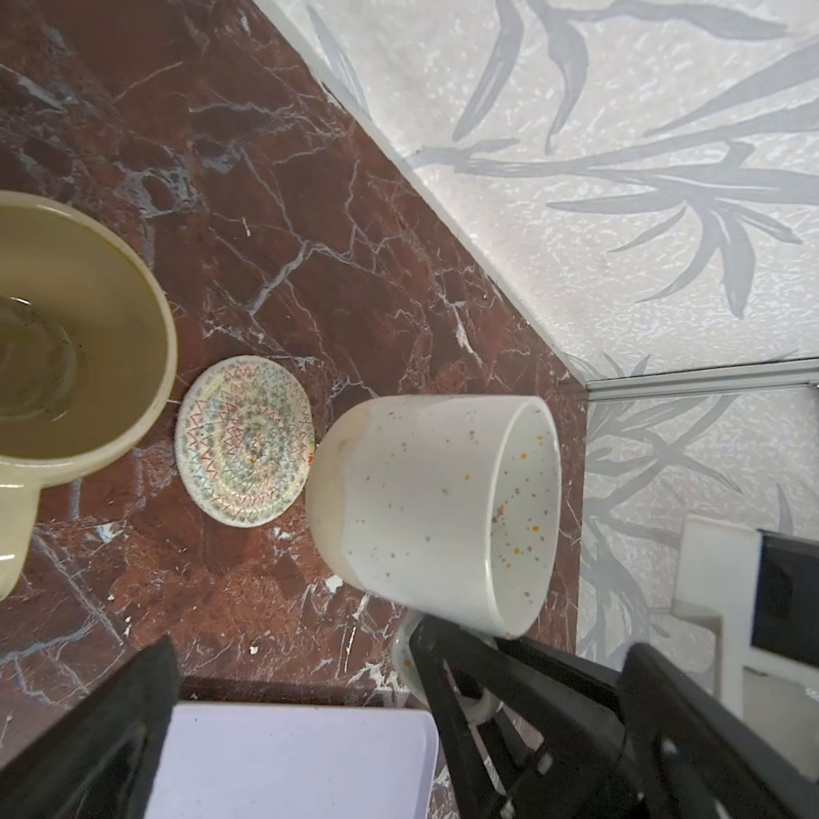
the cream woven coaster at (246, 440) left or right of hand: left
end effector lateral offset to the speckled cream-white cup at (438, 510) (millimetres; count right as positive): 16
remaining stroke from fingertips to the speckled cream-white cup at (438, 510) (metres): 0.07
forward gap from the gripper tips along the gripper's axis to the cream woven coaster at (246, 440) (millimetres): 205
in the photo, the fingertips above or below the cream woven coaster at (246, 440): below
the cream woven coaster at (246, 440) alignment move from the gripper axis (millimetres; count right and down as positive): (-98, 68)
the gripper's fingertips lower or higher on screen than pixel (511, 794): higher
